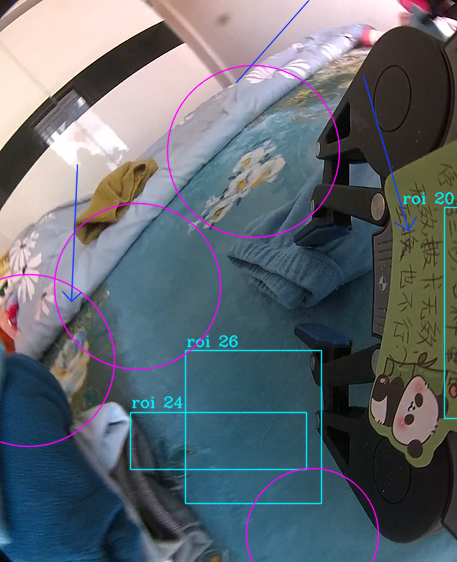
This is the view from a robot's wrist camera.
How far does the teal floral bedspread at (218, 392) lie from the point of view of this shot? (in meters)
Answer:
approximately 0.197 metres
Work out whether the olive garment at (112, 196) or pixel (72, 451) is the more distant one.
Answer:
the olive garment at (112, 196)
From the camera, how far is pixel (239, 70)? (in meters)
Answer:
approximately 2.581 metres
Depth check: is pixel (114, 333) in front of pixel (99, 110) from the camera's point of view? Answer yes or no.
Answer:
yes
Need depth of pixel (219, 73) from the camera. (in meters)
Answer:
approximately 2.732 metres
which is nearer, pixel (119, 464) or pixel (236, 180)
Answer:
pixel (119, 464)
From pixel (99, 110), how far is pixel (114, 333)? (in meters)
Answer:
approximately 1.677 metres
